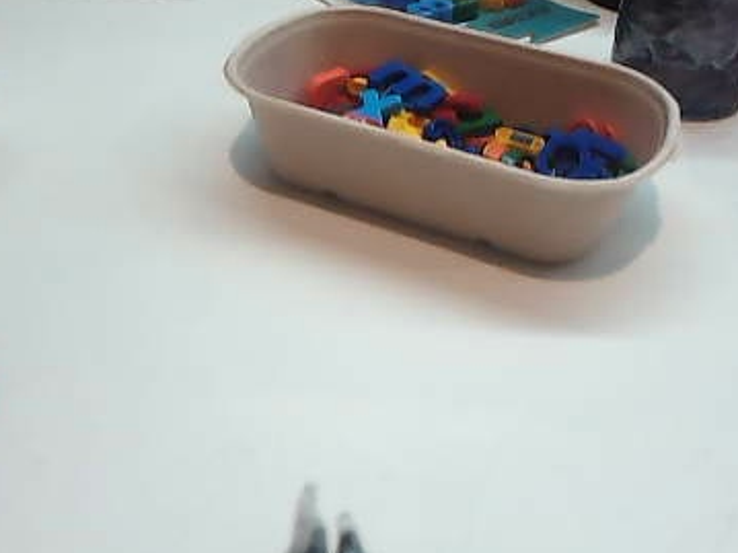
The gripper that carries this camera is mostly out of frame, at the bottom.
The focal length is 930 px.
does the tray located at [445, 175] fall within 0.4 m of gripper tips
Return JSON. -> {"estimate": true}
